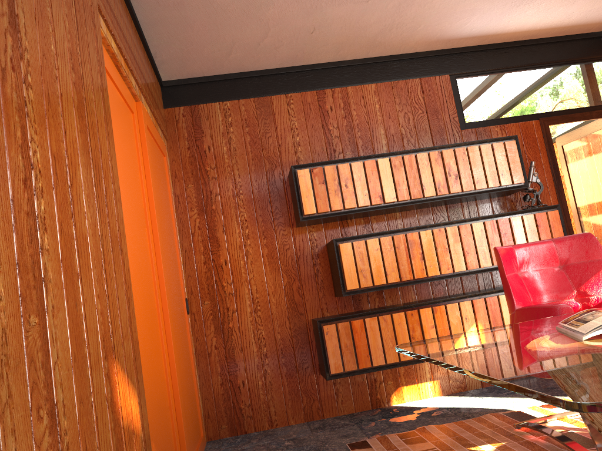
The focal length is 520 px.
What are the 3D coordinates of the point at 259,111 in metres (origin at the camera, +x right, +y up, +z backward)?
(-0.31, 0.86, -3.90)

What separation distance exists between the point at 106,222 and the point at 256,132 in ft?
7.62

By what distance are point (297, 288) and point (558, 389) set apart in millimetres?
2832

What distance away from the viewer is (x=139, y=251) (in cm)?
241

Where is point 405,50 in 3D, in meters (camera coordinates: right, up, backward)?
(0.80, 1.34, -4.01)

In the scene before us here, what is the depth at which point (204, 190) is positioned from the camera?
3.78m

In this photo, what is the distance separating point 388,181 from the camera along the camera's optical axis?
3.59 metres

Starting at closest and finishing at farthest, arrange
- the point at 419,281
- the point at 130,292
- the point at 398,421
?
the point at 130,292 < the point at 398,421 < the point at 419,281

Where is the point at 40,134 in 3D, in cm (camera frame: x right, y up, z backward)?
(-60, 21, -119)

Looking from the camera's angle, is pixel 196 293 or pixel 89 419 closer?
pixel 89 419

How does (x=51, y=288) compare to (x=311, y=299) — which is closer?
(x=51, y=288)

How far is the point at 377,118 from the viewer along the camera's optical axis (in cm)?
398

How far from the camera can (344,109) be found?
397 centimetres

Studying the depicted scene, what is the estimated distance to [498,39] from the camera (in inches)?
161

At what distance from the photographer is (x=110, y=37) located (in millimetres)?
2272

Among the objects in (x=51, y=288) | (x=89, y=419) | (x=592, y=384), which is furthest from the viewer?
(x=89, y=419)

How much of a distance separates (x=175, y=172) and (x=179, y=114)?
1.46ft

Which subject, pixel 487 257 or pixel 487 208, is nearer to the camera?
pixel 487 257

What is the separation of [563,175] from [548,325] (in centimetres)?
381

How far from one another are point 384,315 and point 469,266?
0.68m

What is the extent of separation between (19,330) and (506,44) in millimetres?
4191

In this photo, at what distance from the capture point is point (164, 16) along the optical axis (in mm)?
3009

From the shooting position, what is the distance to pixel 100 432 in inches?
51.3
